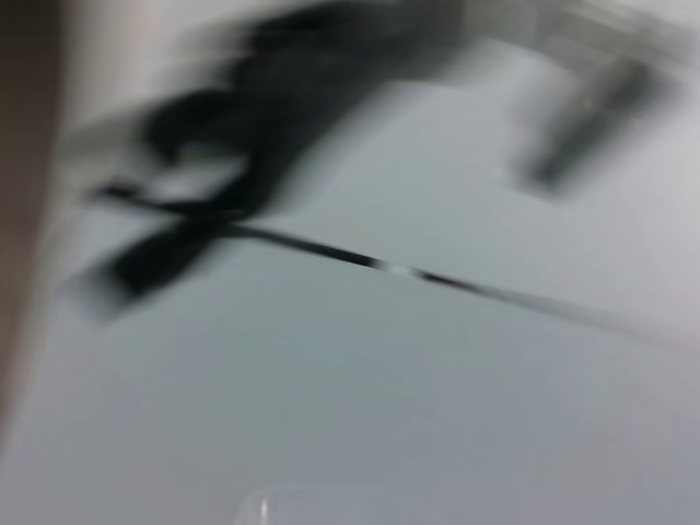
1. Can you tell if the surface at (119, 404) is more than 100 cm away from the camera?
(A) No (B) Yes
(A)
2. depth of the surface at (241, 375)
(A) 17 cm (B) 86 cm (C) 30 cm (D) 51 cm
(D)
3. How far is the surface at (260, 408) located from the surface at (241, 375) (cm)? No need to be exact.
3 cm
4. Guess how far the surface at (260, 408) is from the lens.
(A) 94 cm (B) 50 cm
(B)
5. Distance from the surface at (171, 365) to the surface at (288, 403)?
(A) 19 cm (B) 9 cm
(B)
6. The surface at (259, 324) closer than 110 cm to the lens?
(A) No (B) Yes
(B)
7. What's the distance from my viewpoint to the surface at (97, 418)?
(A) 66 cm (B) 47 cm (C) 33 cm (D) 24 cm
(B)
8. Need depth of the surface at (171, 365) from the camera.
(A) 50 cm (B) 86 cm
(A)
